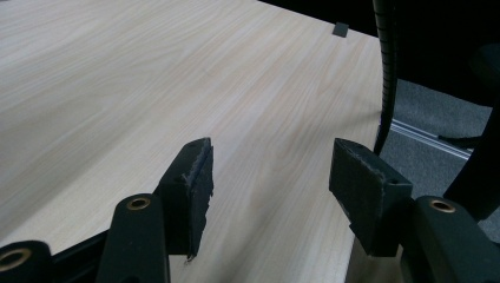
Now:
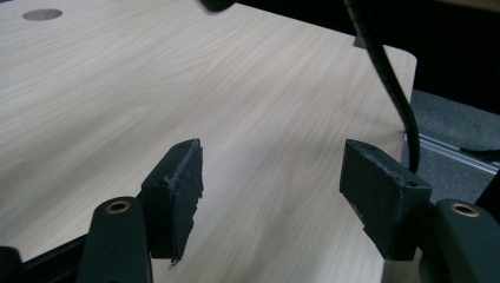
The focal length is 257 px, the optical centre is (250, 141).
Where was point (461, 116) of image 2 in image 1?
[440, 104]
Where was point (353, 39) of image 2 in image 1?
[332, 27]
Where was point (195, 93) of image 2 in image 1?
[164, 83]
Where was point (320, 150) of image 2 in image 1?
[292, 142]
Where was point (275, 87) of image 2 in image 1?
[249, 77]
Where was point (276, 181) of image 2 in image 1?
[245, 175]
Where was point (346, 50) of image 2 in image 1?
[324, 38]
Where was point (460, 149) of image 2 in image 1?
[438, 136]
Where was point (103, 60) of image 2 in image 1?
[65, 47]
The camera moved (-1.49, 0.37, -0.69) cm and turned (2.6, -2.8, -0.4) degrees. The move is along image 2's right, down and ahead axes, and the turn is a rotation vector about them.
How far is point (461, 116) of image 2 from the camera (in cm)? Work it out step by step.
In image 1: (440, 104)
Lens distortion: small
With the camera's turn undone = (440, 104) rotated by (-2.6, 2.8, 0.4) degrees = (459, 116)
Shift in x = 459 - 461 = -2 px, too small to triangulate
Estimated depth ~ 138.3 cm
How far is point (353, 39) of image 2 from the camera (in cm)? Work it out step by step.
In image 1: (332, 27)
Lens distortion: small
With the camera's turn undone = (332, 27) rotated by (-2.6, 2.8, 0.4) degrees = (345, 40)
Shift in x = 345 - 353 = -8 px, too small to triangulate
Estimated depth ~ 40.8 cm
